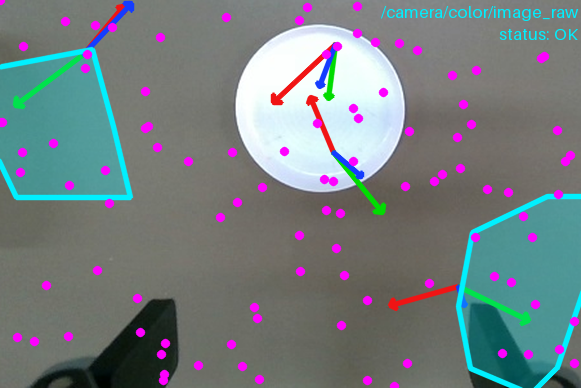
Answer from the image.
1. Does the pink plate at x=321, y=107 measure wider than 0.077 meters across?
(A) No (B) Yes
B
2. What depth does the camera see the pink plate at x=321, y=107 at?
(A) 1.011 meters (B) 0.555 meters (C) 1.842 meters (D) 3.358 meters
B
